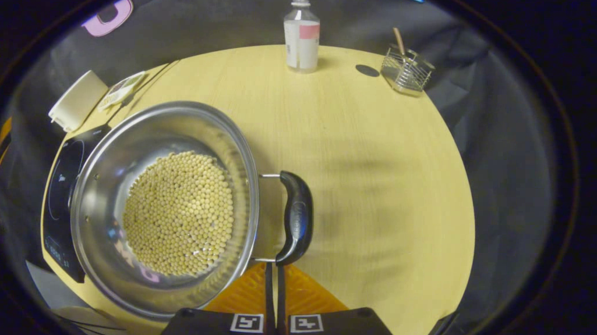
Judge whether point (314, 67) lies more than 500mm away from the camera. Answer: No
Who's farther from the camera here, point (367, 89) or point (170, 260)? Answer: point (367, 89)
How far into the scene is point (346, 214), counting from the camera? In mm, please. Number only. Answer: 209
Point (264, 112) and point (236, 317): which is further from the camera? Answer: point (264, 112)
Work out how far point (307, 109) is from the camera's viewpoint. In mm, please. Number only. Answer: 285
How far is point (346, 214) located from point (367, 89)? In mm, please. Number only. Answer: 274
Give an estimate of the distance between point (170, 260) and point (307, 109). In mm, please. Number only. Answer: 309
